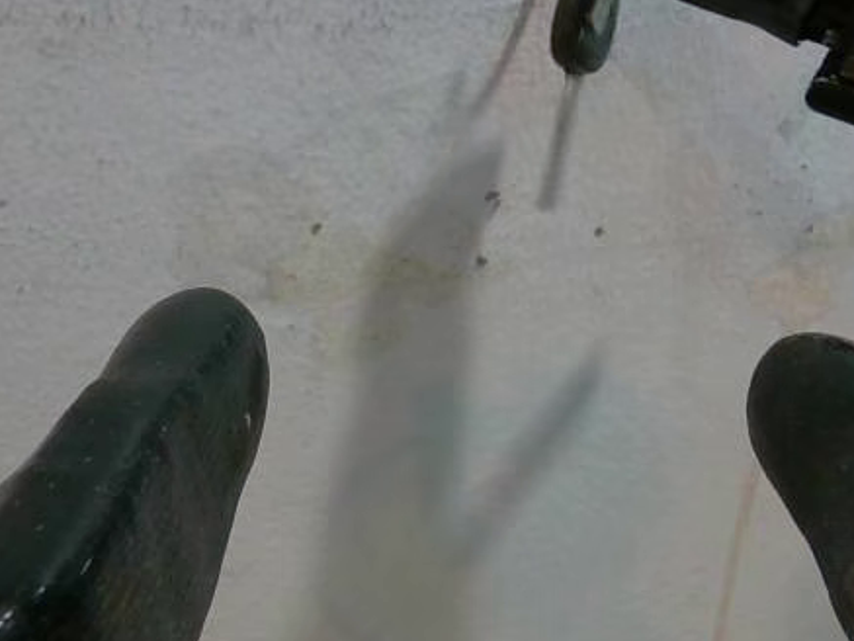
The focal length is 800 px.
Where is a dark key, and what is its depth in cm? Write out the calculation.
Position in the image: (583, 20)
Endpoints: (555, 10), (615, 25)
Apparent span = √((615 − 555)² + (25 − 10)²) = 62 px
Physical span ≈ 2.1 cm
Distance from the camera = focal length × physical span ÷ apparent span = 800 × 2.1 ÷ 62 = 27.1 cm
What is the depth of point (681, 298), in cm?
35.4
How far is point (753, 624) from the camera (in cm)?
48.9
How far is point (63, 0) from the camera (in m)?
0.214
